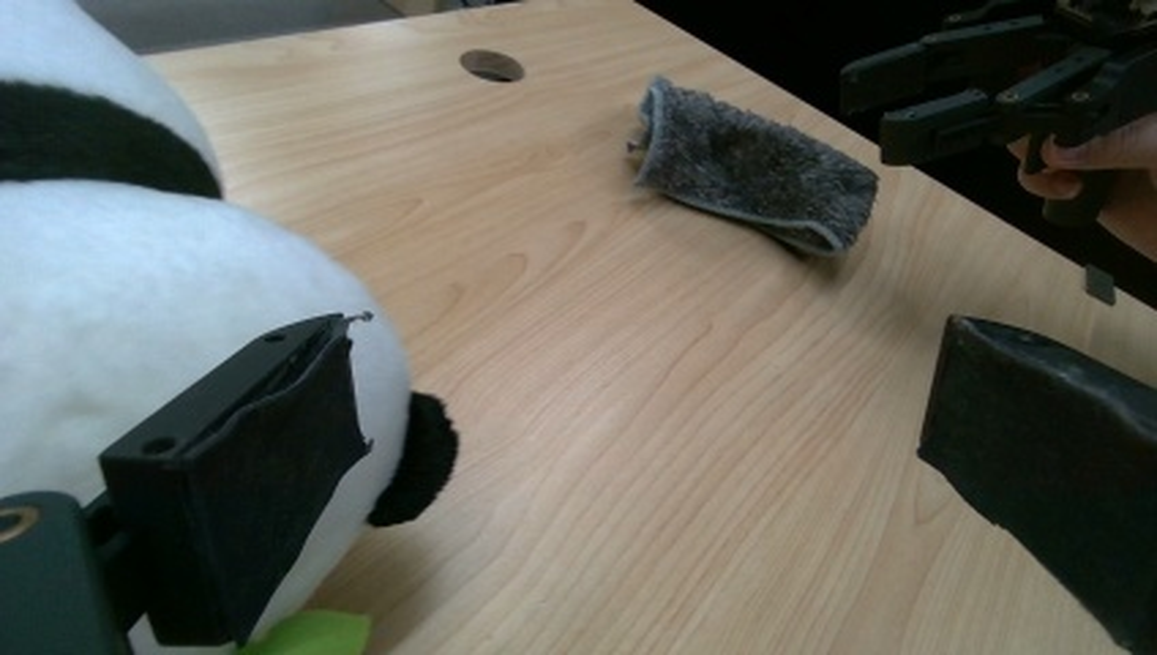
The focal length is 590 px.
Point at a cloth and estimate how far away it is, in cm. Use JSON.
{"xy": [757, 167], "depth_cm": 36.5}
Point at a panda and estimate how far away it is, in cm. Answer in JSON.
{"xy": [124, 315], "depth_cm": 10.2}
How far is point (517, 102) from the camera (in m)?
0.41
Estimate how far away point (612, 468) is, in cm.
23.9
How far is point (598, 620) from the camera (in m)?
0.20
